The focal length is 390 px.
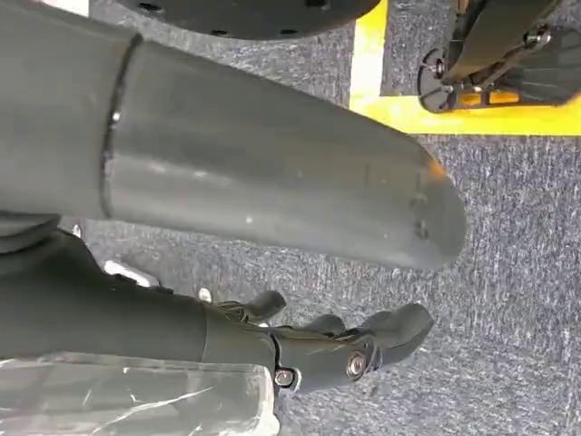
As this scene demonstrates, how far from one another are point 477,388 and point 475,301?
0.141m

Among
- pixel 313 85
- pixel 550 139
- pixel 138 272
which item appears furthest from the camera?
pixel 138 272

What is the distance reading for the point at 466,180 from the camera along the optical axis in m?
0.582

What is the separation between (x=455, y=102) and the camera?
0.569 metres

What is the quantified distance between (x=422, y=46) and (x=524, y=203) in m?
0.298

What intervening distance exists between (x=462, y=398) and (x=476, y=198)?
1.065 ft

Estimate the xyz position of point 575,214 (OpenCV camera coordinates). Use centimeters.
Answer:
(38.1, -0.4, 49.0)

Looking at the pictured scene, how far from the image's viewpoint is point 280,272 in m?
0.854

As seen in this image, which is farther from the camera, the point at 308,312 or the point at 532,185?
the point at 308,312

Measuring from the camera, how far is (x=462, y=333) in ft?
1.973

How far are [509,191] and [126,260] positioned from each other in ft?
3.632

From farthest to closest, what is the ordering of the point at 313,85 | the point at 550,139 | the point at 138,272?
1. the point at 138,272
2. the point at 313,85
3. the point at 550,139

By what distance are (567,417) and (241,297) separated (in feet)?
2.207

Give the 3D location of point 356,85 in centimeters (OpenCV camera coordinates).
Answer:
(12.1, -24.0, 70.5)

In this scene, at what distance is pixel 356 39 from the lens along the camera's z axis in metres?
0.701

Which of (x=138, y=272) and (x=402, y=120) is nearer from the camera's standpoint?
(x=402, y=120)

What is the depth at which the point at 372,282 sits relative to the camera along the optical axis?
0.705 metres

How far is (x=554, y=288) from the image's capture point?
51.2cm

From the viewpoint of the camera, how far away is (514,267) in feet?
1.787

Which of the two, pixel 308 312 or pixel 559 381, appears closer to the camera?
pixel 559 381

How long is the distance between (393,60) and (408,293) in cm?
40.0

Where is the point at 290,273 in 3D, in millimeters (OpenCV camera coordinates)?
(1, 119, 838)

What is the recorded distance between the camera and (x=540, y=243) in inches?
20.43
